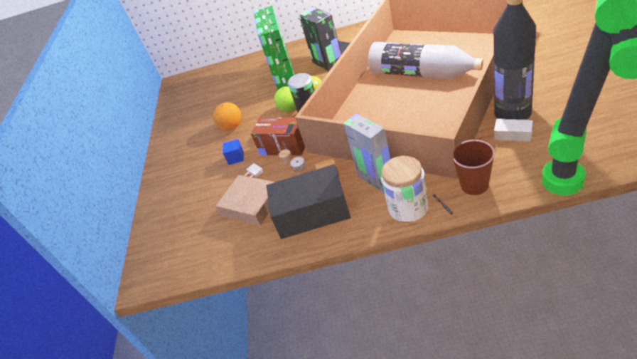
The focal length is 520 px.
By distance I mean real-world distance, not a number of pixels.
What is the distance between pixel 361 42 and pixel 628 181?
788 mm

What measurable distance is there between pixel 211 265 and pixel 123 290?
8.37 inches

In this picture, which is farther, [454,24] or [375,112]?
[454,24]

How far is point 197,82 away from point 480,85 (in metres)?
0.977

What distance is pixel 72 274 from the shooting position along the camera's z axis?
1.028 metres

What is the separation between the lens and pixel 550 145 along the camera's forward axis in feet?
3.250

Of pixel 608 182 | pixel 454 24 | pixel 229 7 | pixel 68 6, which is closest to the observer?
pixel 608 182

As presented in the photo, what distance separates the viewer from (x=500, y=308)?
188.0 centimetres

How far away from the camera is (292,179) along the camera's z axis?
1182 mm

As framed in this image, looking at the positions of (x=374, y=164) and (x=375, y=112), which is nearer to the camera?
(x=374, y=164)

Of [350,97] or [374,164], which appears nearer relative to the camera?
[374,164]

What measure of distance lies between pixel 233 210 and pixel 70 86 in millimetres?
478

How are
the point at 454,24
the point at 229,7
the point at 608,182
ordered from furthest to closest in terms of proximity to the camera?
the point at 229,7 → the point at 454,24 → the point at 608,182

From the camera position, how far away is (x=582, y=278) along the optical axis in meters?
1.885

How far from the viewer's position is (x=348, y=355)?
1900 millimetres

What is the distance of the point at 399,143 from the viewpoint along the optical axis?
1.172 meters

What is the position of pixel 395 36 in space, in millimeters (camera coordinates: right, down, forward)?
(247, -456, 1649)

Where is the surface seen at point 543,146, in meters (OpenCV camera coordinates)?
(0.511, -0.075, 1.171)

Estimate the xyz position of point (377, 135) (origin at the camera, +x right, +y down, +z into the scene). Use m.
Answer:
(0.125, -0.092, 1.088)

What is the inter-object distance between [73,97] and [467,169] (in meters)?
0.908

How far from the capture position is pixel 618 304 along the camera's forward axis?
1786 mm

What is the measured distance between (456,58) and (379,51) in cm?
21.9

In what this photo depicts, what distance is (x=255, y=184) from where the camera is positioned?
126.2 centimetres
